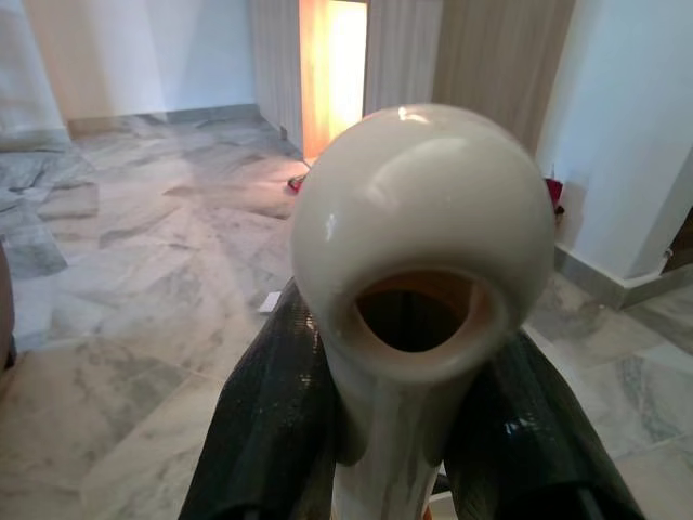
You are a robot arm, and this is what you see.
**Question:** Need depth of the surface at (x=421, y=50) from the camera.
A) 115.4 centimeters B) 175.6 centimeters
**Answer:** A

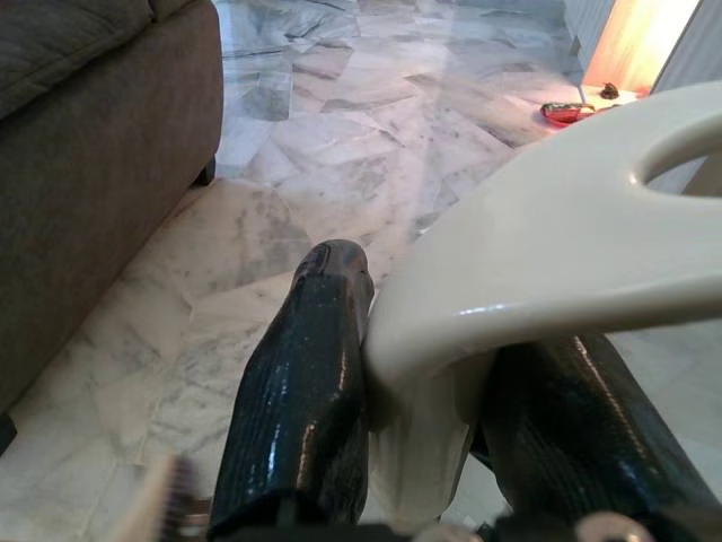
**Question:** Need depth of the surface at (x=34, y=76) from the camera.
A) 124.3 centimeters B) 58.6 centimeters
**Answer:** B

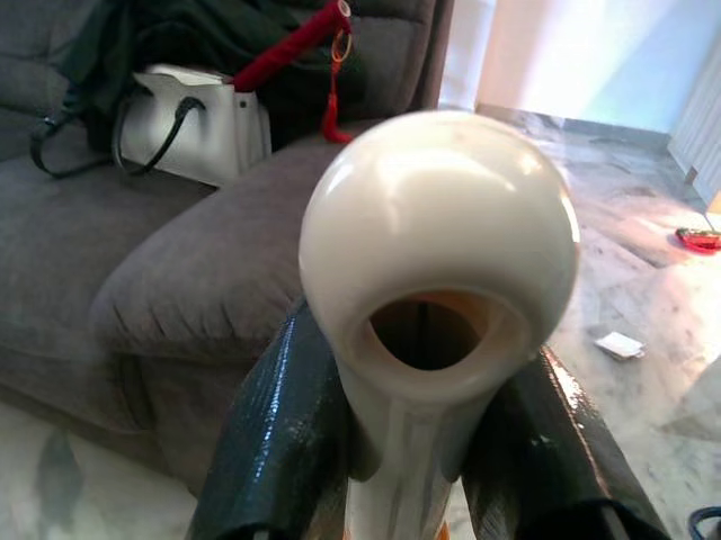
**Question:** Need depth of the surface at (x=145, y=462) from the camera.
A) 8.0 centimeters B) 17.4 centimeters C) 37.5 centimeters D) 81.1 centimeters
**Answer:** D

